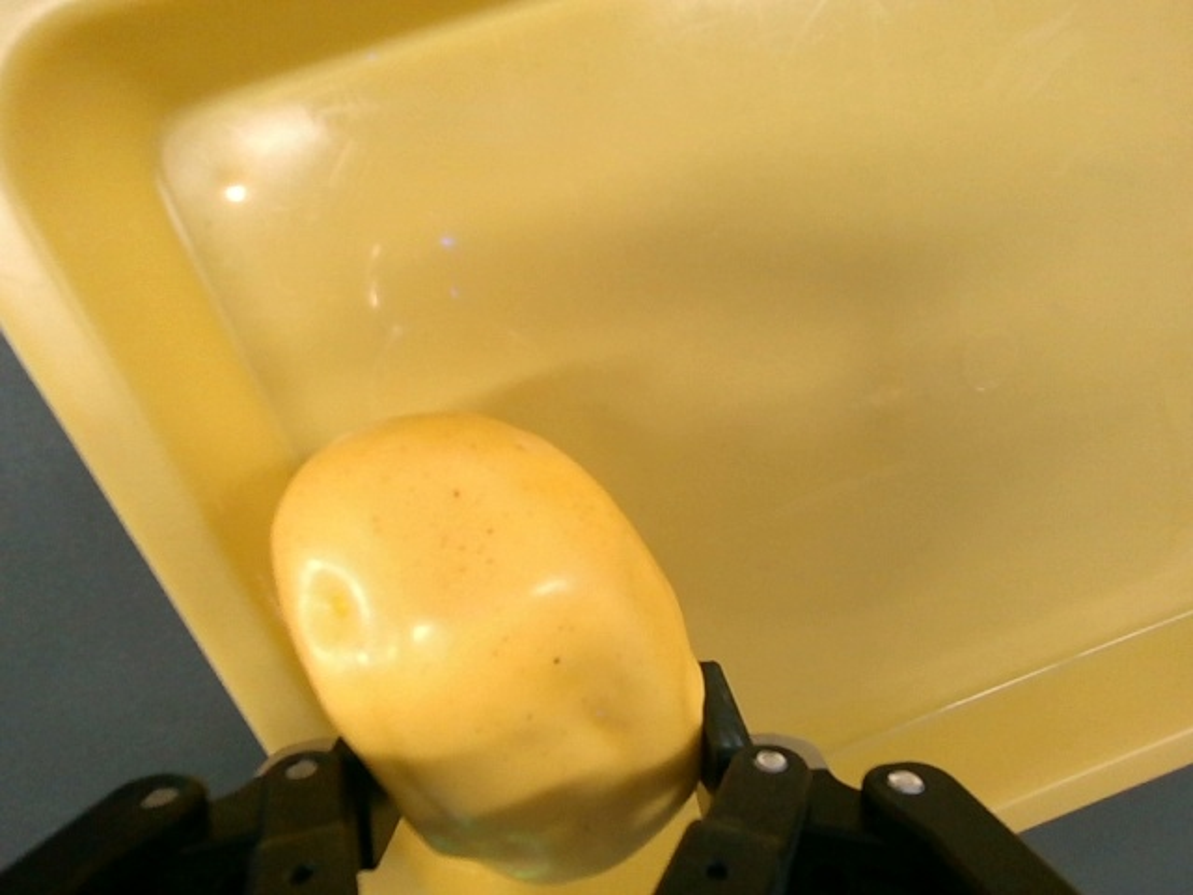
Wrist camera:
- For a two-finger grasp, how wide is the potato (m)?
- 0.057 m
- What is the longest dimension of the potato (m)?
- 0.083 m
